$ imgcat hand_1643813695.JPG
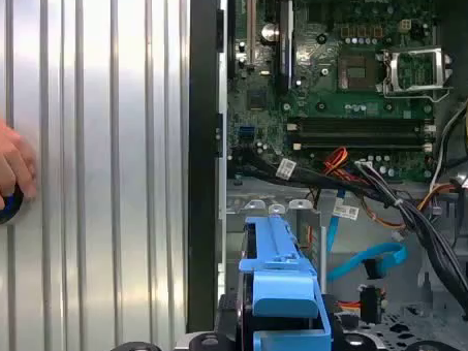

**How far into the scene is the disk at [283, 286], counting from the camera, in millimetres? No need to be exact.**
115 millimeters

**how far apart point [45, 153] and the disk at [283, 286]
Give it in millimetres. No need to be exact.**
425 millimeters

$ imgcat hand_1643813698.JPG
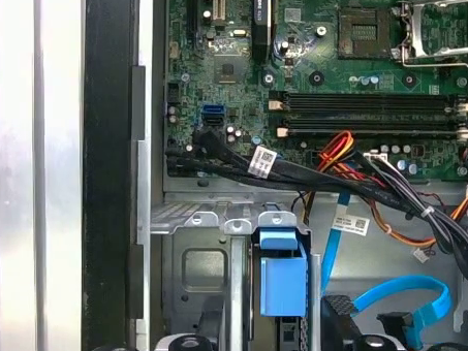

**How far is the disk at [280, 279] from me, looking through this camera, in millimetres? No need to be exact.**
188 millimeters

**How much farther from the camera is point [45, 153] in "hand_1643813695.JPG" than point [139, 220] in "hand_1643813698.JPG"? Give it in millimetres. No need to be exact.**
292 millimeters

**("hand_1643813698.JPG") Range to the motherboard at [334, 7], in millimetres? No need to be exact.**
322 millimeters

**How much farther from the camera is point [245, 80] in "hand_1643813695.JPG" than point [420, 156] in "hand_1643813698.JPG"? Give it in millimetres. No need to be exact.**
126 millimeters

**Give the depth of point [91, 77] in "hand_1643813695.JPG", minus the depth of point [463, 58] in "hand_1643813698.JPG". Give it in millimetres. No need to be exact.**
158 millimeters

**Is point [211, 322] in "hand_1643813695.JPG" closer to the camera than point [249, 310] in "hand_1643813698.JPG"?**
no

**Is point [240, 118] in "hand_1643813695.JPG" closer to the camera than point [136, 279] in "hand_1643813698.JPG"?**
no

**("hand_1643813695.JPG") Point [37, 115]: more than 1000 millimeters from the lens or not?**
no

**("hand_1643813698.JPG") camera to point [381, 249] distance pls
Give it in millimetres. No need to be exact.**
343 millimeters

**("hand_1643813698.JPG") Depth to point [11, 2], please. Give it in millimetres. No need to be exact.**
345 millimeters

